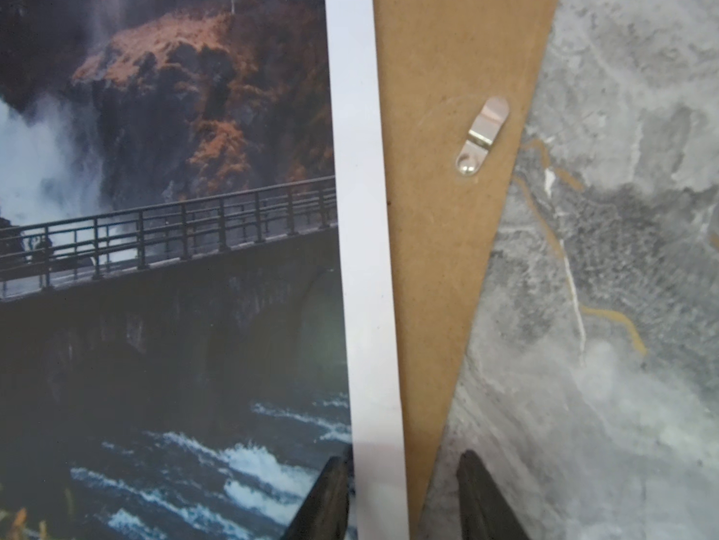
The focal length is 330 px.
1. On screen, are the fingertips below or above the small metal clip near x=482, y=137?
The fingertips appear below the small metal clip near x=482, y=137 in the frame.
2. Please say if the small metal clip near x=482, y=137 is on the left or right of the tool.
Right, no doubt.
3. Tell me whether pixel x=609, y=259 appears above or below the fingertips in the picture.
Pixel x=609, y=259 appears above the fingertips in the picture.
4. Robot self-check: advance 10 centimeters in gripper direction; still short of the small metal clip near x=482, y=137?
No
